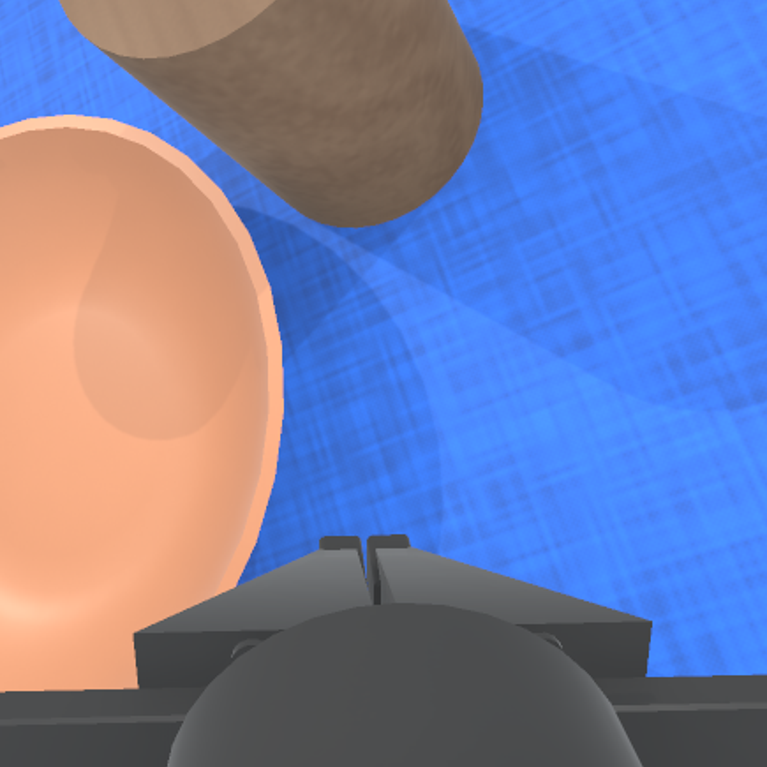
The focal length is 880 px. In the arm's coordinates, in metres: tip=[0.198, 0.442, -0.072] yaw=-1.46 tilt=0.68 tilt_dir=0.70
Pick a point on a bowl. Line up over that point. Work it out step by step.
Bowl: pixel (29, 417)
Where the gripper would land if lowered straight down: (386, 559)
Gap right in the picture ~ -0.089 m
Gap up in the picture ~ 0.036 m
Picture right, in the arm's axes = (cos(yaw), sin(yaw)) = (cos(-1.46), sin(-1.46)) = (0.111, -0.994)
Picture up, in the arm's axes = (-sin(yaw), cos(yaw)) = (0.994, 0.111)
Move = gap right * picture right + gap up * picture up = -0.089 * (0.111, -0.994) + 0.036 * (0.994, 0.111) = (0.026, 0.092) m
Goal = tip + move = (0.198, 0.442) + (0.026, 0.092) = (0.224, 0.534) m
Distance to move = sqrt(0.026**2 + 0.092**2) = 0.096 m
Lined up to begin with (within 0.02 m)? 0.096 >= 0.02, so no
